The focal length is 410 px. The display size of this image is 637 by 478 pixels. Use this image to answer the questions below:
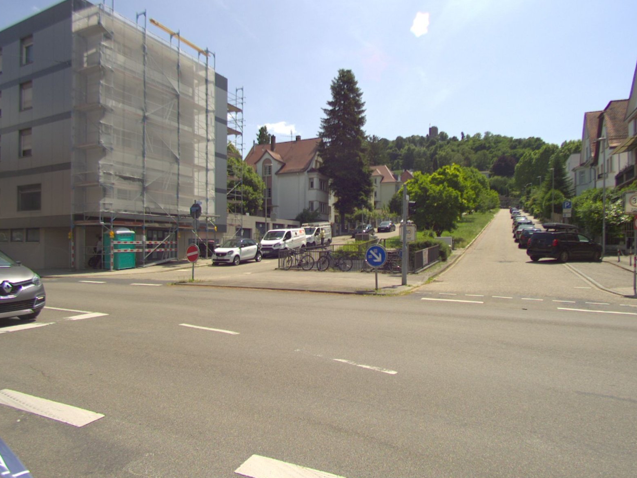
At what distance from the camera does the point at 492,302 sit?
10059 mm

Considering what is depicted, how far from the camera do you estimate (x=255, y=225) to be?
129 feet

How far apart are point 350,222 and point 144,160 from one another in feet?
130

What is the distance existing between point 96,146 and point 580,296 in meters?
21.7

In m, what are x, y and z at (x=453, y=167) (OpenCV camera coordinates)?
(11.62, -5.97, 35.17)

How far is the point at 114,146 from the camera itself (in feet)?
70.7

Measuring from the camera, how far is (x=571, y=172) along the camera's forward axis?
7082 centimetres

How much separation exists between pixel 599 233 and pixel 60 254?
33.0 meters

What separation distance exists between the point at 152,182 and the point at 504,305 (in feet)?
67.2

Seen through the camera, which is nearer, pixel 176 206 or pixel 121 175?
pixel 121 175

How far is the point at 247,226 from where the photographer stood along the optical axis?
3828 cm

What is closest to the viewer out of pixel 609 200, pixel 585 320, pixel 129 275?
pixel 585 320

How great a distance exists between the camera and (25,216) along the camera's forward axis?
2402 centimetres

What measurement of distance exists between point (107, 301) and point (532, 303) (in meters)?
10.8

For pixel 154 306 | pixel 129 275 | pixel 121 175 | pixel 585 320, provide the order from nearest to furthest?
pixel 585 320, pixel 154 306, pixel 129 275, pixel 121 175

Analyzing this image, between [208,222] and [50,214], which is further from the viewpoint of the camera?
[208,222]

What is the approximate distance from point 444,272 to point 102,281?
1538cm

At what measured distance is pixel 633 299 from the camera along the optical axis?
10986mm

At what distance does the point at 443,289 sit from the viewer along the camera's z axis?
1303 cm

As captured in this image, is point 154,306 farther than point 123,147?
No

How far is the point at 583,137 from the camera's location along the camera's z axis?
5861 centimetres

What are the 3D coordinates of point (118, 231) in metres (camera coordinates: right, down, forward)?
(-10.87, -0.42, 21.91)

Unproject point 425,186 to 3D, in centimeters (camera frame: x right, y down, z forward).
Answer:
(868, -419, 3316)
